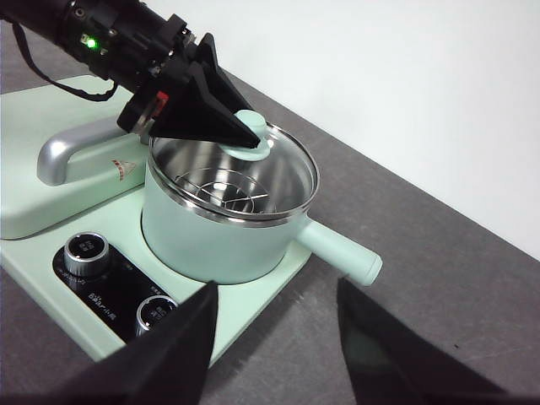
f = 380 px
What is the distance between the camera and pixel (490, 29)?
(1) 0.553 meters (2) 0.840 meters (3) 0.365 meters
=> 1
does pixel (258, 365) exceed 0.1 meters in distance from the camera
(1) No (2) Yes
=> 2
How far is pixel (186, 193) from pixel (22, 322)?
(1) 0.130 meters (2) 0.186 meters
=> 2
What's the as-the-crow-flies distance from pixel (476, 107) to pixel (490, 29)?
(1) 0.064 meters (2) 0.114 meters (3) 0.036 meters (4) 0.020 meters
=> 2
